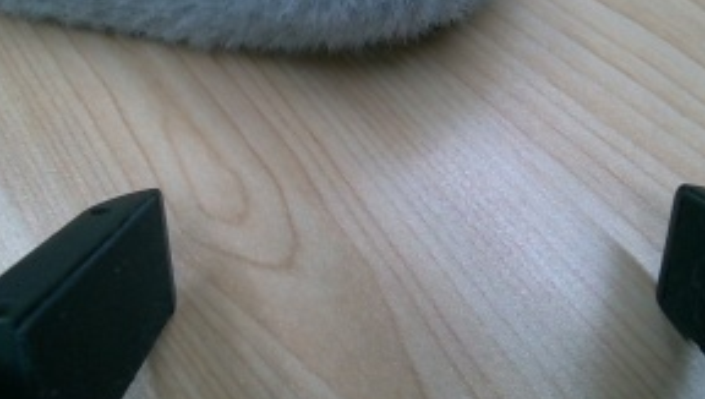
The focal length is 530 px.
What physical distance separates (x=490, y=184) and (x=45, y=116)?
98 mm

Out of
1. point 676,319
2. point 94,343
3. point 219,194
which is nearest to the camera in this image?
point 94,343

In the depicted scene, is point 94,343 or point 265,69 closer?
point 94,343

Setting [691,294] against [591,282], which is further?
[591,282]

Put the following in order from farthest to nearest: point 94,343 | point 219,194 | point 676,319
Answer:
1. point 219,194
2. point 676,319
3. point 94,343

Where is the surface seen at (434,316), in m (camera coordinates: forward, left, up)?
(0.098, -0.015, -0.021)

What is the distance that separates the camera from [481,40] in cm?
12.4

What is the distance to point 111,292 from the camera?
6.6cm

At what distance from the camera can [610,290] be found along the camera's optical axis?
99mm

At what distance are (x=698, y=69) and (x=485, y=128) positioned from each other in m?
0.053

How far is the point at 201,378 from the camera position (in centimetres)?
9.5

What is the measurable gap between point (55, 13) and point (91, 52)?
13 mm

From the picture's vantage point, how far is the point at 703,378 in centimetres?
9.2

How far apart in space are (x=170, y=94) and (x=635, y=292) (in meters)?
0.105

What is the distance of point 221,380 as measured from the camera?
9.4cm

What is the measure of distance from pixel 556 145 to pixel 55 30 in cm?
12.0

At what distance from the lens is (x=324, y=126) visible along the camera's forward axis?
0.378ft

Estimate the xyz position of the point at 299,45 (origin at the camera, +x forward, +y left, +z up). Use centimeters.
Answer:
(11.8, 1.2, 3.5)

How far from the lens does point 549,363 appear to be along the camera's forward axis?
0.308ft

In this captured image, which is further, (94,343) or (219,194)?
(219,194)

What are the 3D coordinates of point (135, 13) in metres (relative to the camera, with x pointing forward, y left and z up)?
(0.120, 0.049, 0.042)

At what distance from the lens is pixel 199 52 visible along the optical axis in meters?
0.124

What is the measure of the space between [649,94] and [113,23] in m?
0.124
